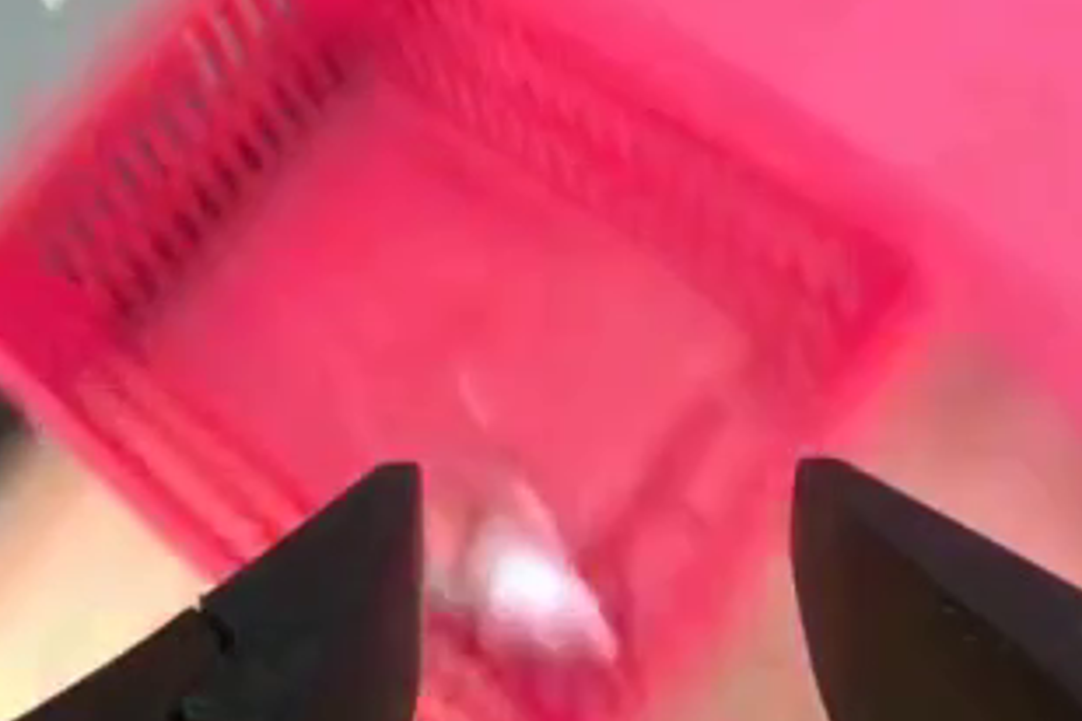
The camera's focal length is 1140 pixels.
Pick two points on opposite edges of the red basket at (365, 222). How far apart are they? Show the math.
True size ≈ 11.5 cm
Edges: (211, 571), (674, 56)
Apparent size = √((674 − 211)² + (571 − 56)²) = 693 px
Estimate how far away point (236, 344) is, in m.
0.253
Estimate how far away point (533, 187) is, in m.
0.252
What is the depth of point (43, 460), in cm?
25.6
